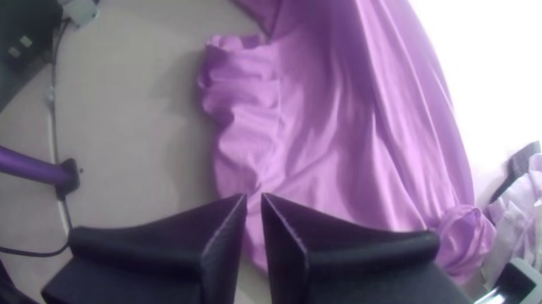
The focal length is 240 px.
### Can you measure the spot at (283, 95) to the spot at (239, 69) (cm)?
roughly 5.8 centimeters

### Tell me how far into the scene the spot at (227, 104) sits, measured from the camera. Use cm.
roughly 24.1 centimeters

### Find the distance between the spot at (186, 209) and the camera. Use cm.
roughly 24.2 centimeters

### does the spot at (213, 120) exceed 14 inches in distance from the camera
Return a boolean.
false

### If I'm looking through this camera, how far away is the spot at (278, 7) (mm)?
roughly 303 millimeters

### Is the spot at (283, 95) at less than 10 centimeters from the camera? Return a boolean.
false

